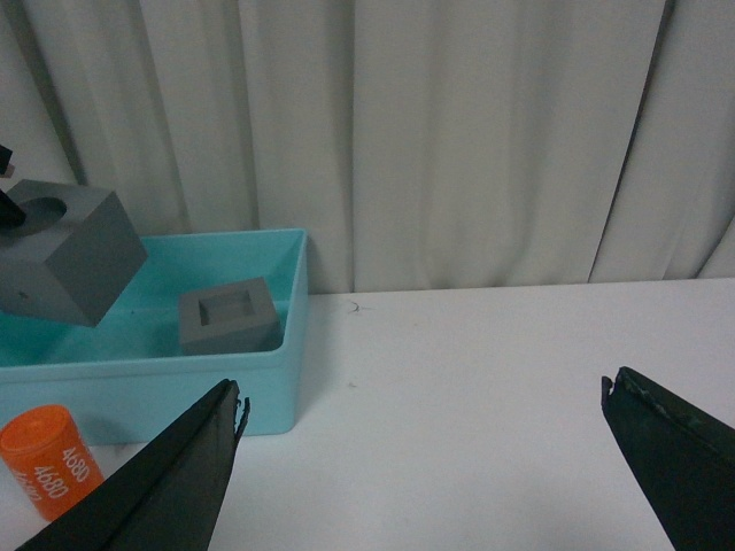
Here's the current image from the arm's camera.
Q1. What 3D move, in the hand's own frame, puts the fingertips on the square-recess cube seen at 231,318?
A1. 14.3 cm to the left, then 18.5 cm down, then 29.1 cm forward

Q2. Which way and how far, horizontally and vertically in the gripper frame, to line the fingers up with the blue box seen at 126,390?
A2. 20.6 cm to the left, then 19.3 cm down

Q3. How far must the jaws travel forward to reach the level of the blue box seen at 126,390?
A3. 19.8 cm

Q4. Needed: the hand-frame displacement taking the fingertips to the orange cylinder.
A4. 23.2 cm to the left, then 19.3 cm down, then 13.4 cm forward

